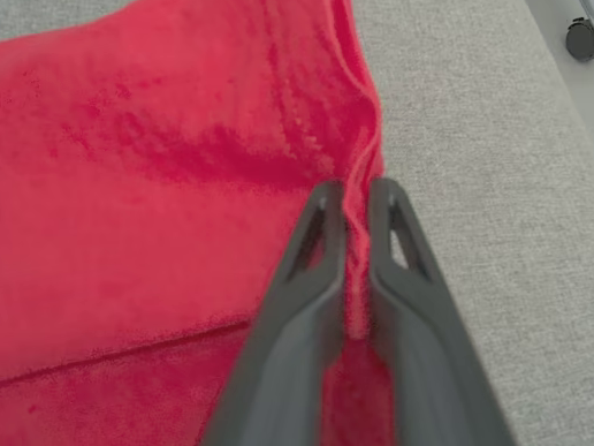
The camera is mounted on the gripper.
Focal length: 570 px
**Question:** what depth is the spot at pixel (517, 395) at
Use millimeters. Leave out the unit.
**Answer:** 203

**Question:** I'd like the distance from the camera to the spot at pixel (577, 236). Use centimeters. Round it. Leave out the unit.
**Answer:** 24

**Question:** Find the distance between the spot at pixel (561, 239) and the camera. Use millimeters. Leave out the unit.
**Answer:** 235

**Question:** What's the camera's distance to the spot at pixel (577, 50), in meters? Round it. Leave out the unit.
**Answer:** 0.78

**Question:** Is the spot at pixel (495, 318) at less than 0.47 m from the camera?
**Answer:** yes

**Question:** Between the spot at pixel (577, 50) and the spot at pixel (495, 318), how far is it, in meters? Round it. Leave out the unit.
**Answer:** 0.71

